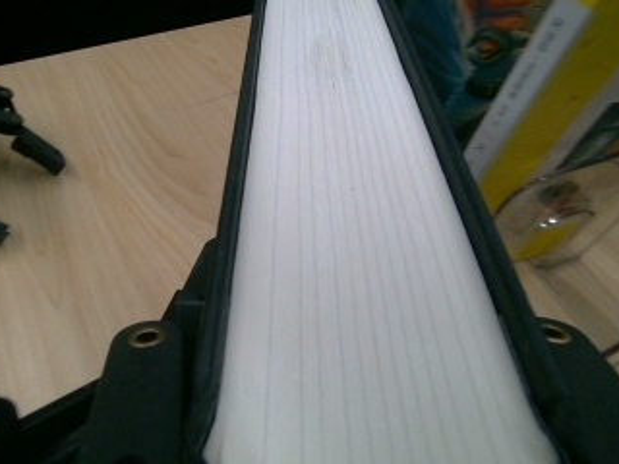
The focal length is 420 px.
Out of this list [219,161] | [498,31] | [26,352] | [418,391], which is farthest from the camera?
[219,161]

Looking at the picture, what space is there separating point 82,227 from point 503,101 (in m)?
0.292

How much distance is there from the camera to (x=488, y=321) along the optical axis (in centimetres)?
7.0

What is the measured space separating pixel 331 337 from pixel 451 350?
0.019 meters

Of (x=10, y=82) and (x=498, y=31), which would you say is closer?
(x=498, y=31)

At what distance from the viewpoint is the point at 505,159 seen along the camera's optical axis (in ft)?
0.662

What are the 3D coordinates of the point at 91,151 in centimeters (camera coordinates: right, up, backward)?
(-19.4, 7.2, -36.3)

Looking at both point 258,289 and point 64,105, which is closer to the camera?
point 258,289

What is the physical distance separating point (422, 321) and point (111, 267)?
275 millimetres

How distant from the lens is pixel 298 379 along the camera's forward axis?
6.3 centimetres

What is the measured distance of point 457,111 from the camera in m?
0.241

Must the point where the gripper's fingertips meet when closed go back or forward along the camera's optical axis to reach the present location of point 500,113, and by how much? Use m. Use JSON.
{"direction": "forward", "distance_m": 0.071}

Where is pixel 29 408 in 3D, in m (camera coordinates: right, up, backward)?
(-0.160, -0.101, -0.230)

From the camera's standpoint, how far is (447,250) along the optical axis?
80mm

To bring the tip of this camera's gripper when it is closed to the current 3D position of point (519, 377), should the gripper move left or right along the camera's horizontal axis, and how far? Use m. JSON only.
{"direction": "right", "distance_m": 0.028}

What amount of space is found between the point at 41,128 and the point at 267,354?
1.341 feet

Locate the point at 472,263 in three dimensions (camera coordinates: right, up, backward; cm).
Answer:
(3.0, -0.6, -7.8)

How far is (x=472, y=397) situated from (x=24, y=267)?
0.317 metres

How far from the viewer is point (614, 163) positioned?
0.240 meters

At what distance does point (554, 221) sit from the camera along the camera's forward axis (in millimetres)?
275

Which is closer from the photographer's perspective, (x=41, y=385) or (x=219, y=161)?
(x=41, y=385)

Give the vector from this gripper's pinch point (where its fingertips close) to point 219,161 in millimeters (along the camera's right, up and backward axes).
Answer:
(-84, 72, -260)

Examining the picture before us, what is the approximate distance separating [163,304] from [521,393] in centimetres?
25.5

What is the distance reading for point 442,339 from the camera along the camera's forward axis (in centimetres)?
6.8

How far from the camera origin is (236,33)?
518 mm

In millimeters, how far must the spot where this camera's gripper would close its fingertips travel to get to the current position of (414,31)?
143

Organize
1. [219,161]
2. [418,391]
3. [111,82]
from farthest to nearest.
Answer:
[111,82] → [219,161] → [418,391]
